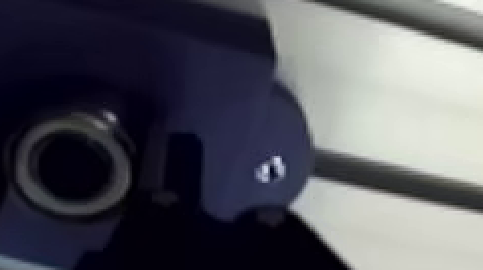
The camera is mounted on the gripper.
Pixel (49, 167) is 35 mm above the table.
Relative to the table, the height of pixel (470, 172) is 0 mm.
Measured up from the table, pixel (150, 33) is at 24 mm.
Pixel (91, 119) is 35 mm above the table.
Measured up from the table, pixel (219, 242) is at 81 mm.
